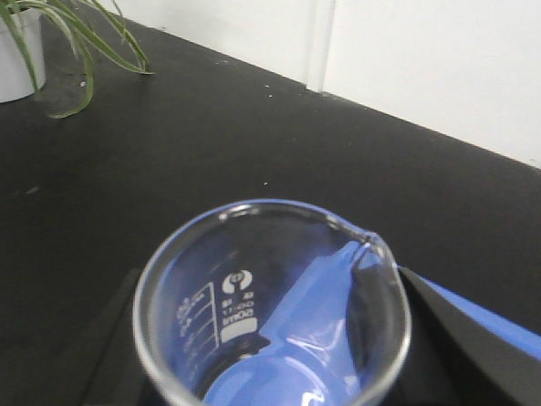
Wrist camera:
1. How far into the scene is the surface at (1, 39), counting from the camera, in m? Roughly is fine. Digits only.
0.63
2. From the camera's point of view, is the surface at (316, 363) or the surface at (501, 121) farther away?
surface at (501, 121)
3. What's the camera depth reading for the surface at (6, 357), in m? Roughly is fine. Digits only.
0.36
4. Report the depth value at the surface at (314, 1). I need it in m. Roughly is fine. Digits only.
0.74
5. How much distance separates the camera from the surface at (358, 173), in m? Roughly is fine. Digits only.
0.60
